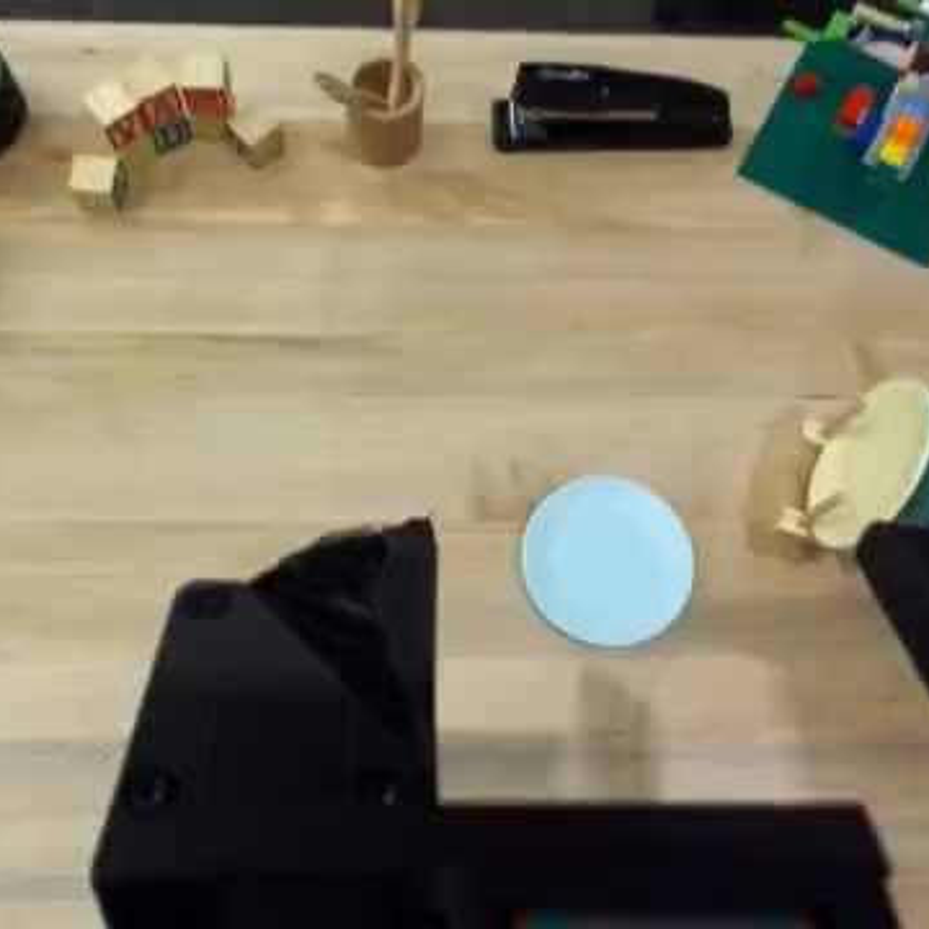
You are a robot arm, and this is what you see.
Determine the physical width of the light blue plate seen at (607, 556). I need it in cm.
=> Roughly 11.4 cm
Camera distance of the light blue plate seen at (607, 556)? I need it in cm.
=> Roughly 62.9 cm
